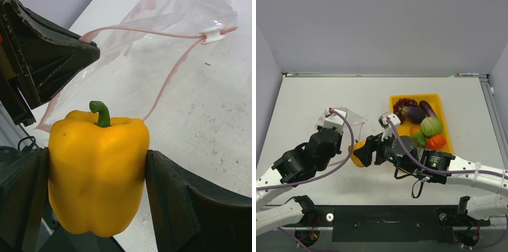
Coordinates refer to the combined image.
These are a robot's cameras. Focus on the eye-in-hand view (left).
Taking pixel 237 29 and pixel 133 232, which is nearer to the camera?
pixel 133 232

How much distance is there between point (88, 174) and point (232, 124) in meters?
0.321

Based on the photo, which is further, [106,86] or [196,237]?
[106,86]

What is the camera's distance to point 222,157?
372 millimetres

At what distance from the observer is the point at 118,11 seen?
577 mm

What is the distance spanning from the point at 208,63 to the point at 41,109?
391mm

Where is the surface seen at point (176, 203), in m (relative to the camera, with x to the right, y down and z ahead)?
(0.019, 0.030, 0.091)

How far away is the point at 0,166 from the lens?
349mm

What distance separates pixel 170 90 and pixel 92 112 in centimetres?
32.0

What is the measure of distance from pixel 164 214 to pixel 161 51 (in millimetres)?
429

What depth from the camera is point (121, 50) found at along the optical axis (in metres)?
0.524

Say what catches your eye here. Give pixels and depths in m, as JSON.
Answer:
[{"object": "yellow toy bell pepper", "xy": [99, 168], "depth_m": 0.127}]

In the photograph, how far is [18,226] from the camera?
0.290 ft

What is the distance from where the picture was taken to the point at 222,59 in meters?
0.429

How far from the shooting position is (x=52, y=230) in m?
0.428

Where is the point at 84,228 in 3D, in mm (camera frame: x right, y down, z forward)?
(-26, 66, 143)

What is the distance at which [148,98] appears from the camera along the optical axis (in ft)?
1.498
